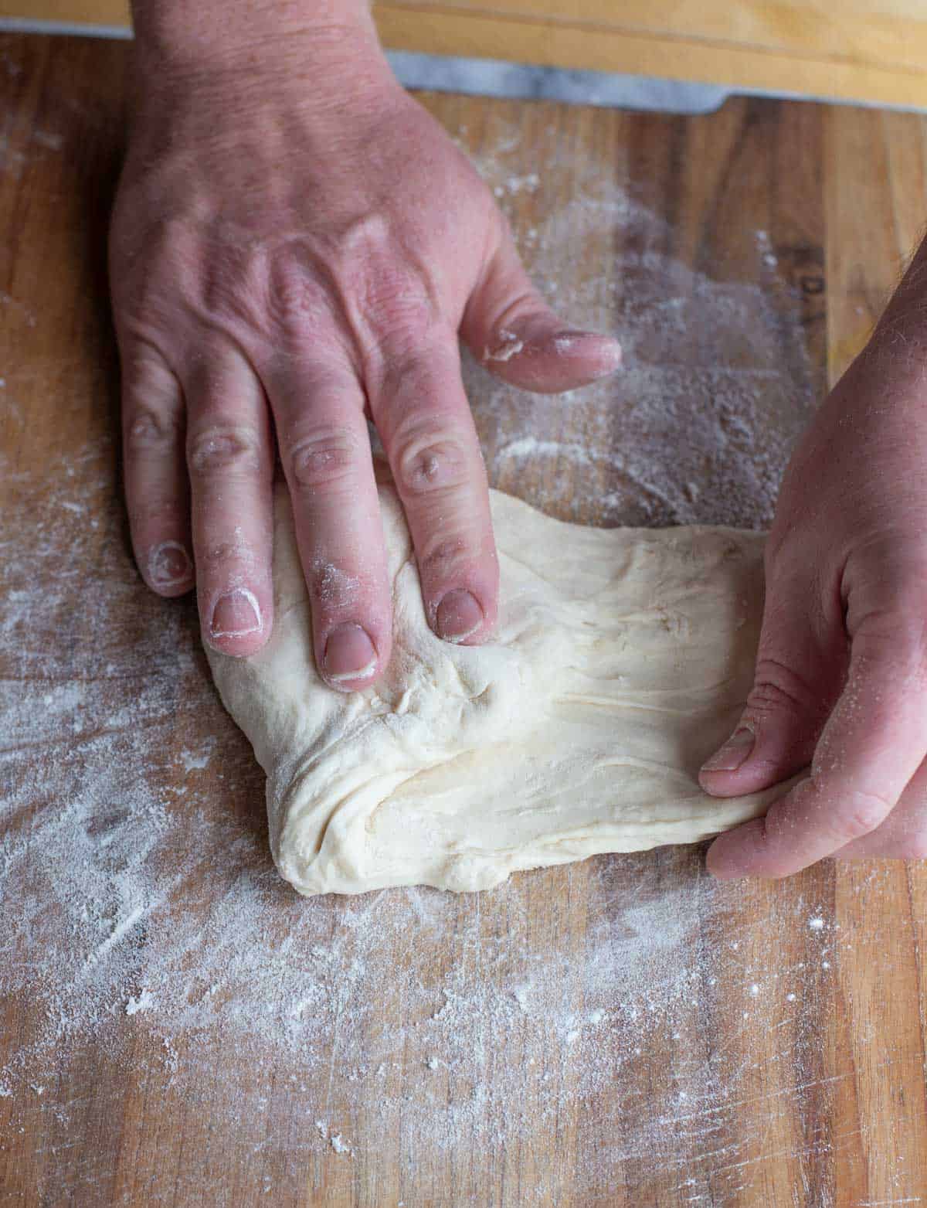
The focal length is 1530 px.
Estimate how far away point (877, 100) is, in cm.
61.8
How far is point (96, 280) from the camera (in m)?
0.533
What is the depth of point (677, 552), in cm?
47.1
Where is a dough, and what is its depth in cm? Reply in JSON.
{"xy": [507, 712], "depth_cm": 42.9}
